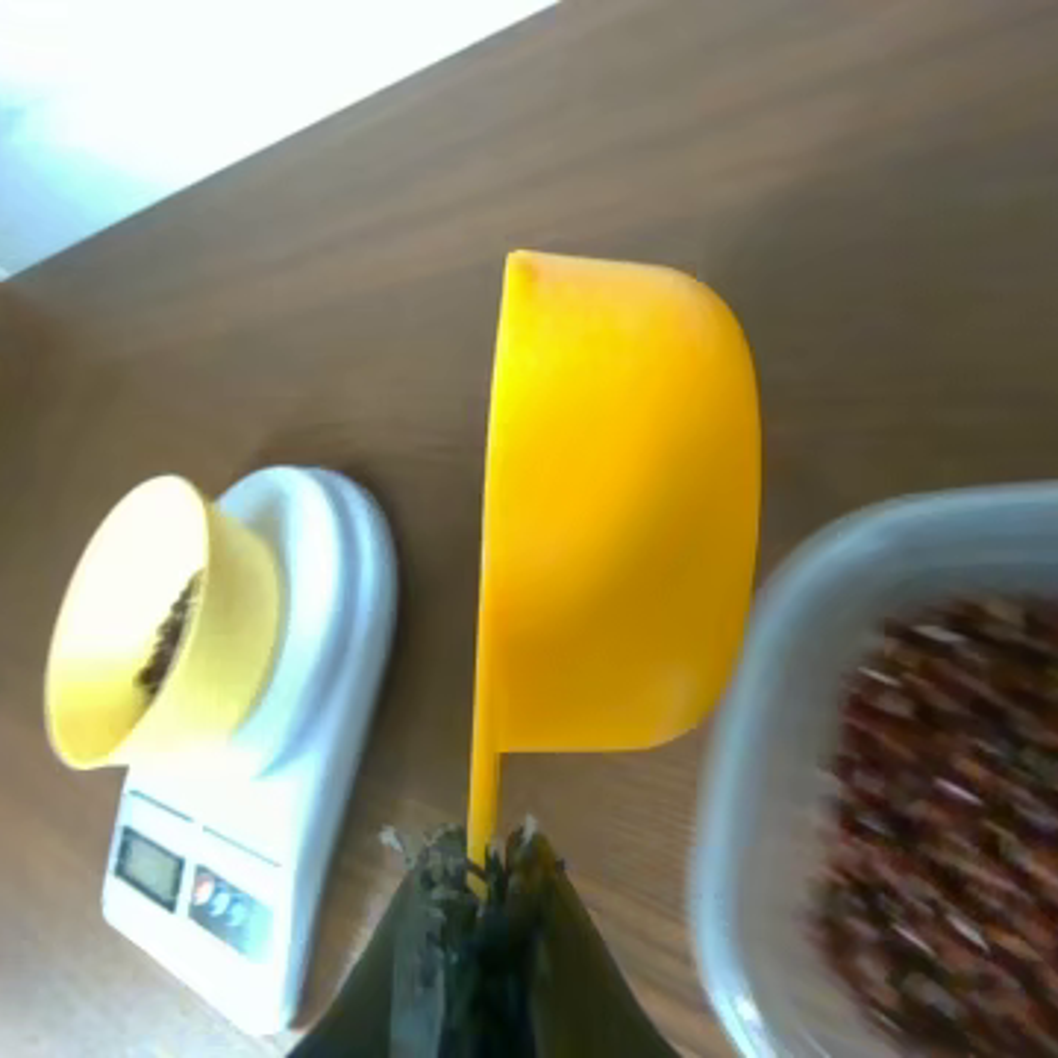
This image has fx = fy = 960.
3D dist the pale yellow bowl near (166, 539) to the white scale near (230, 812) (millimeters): 123
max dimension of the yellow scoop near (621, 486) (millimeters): 56
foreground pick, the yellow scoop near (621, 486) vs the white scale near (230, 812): yellow scoop
